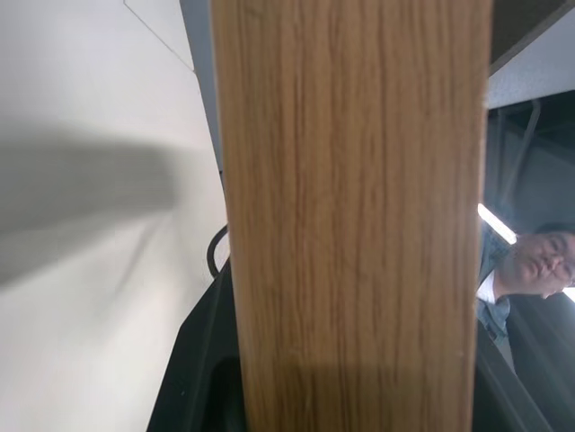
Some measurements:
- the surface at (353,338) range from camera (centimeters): 5.6
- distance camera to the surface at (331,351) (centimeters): 5.6
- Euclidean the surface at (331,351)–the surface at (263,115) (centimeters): 3.9
